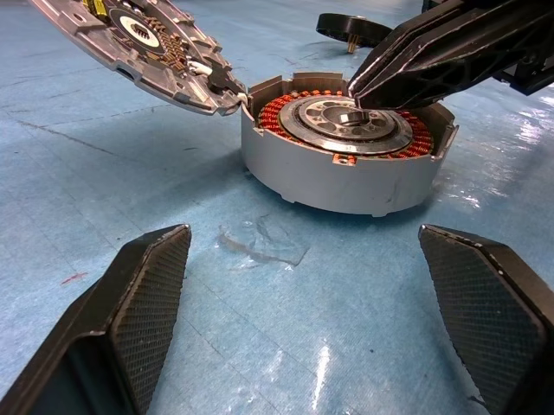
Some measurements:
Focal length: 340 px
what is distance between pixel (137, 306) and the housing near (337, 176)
Around 3.0 inches.
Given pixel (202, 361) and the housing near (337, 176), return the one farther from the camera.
The housing near (337, 176).
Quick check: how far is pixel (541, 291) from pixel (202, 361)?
Around 3.1 inches.
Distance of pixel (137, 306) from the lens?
Around 2.6 inches.
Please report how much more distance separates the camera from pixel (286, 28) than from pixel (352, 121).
Around 11.1 inches.
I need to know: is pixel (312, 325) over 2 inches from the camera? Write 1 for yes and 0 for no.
1
